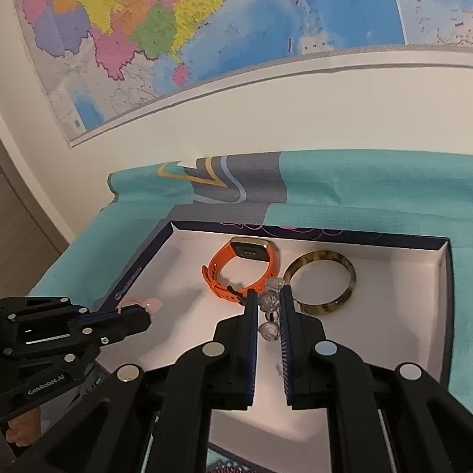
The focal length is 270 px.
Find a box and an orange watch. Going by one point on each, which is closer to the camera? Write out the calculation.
Box: pixel (398, 316), depth ≈ 18.0 cm
Orange watch: pixel (256, 249), depth ≈ 25.6 cm
Comparison: 18.0 < 25.6
Closer: box
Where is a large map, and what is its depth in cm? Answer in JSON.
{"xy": [134, 13], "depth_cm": 26.1}
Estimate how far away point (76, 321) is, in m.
0.151
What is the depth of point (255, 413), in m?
0.158
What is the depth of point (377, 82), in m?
0.227
